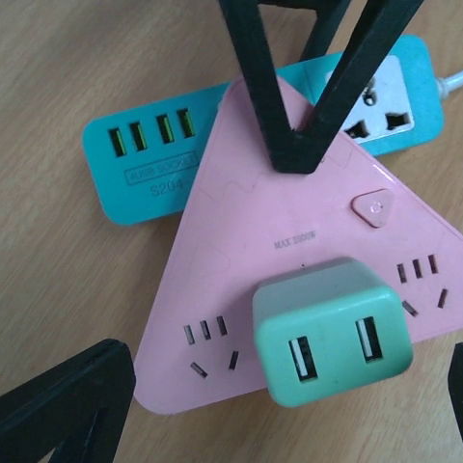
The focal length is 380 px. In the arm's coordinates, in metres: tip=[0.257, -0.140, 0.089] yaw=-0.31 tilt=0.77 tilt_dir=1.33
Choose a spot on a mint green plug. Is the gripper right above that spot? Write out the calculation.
Mint green plug: pixel (332, 337)
Where the gripper would land: (292, 362)
Error right in the image ≈ 0.011 m
Error up in the image ≈ 0.007 m
Image right, in the arm's axes = (cos(yaw), sin(yaw)) = (cos(-0.31), sin(-0.31)) = (0.952, -0.305)
Image up, in the arm's axes = (-sin(yaw), cos(yaw)) = (0.305, 0.952)
Move = error right × image right + error up × image up = 0.011 × (0.952, -0.305) + 0.007 × (0.305, 0.952) = (0.013, 0.003) m
New position = tip + move = (0.257, -0.140) + (0.013, 0.003) = (0.270, -0.137) m
Length of the move = √(0.013² + 0.003²) = 0.013 m
Lined up (within 0.02 m)? 0.013 < 0.02, so yes
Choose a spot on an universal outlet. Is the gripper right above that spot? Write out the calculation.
Universal outlet: pixel (257, 224)
Where the gripper would land: (292, 362)
Error right in the image ≈ -0.016 m
Error up in the image ≈ 0.049 m
Image right, in the arm's axes = (cos(yaw), sin(yaw)) = (cos(-0.31), sin(-0.31)) = (0.952, -0.305)
Image up, in the arm's axes = (-sin(yaw), cos(yaw)) = (0.305, 0.952)
Move = error right × image right + error up × image up = -0.016 × (0.952, -0.305) + 0.049 × (0.305, 0.952) = (0.000, 0.052) m
New position = tip + move = (0.257, -0.140) + (0.000, 0.052) = (0.257, -0.088) m
Length of the move = √(0.000² + 0.052²) = 0.052 m
Lined up (within 0.02 m)? 0.052 ≥ 0.02, so no
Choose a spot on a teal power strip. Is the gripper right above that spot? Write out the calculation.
Teal power strip: pixel (143, 149)
Where the gripper would land: (292, 362)
Error right in the image ≈ -0.071 m
Error up in the image ≈ 0.088 m
Image right, in the arm's axes = (cos(yaw), sin(yaw)) = (cos(-0.31), sin(-0.31)) = (0.952, -0.305)
Image up, in the arm's axes = (-sin(yaw), cos(yaw)) = (0.305, 0.952)
Move = error right × image right + error up × image up = -0.071 × (0.952, -0.305) + 0.088 × (0.305, 0.952) = (-0.041, 0.105) m
New position = tip + move = (0.257, -0.140) + (-0.041, 0.105) = (0.216, -0.035) m
Length of the move = √((-0.041)² + 0.105²) = 0.113 m
Lined up (within 0.02 m)? 0.113 ≥ 0.02, so no
